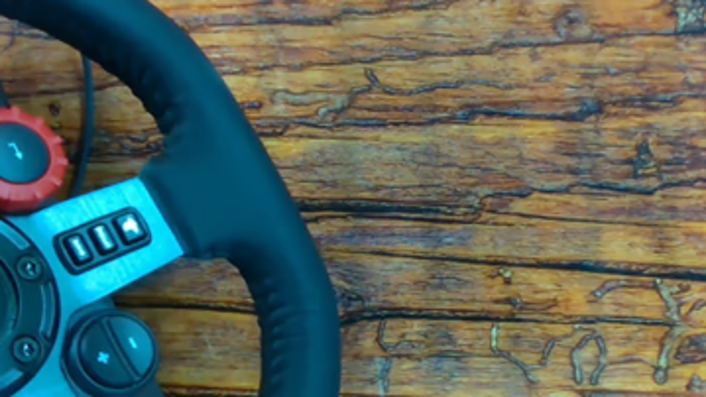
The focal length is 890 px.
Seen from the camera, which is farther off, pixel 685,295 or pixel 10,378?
Pixel 685,295.
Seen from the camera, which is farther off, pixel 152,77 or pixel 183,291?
Pixel 183,291.
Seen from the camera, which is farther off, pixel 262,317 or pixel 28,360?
Pixel 262,317.
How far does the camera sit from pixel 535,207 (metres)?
0.441m.
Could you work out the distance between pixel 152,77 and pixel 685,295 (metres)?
0.274m.
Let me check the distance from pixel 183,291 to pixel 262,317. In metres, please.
0.113m.
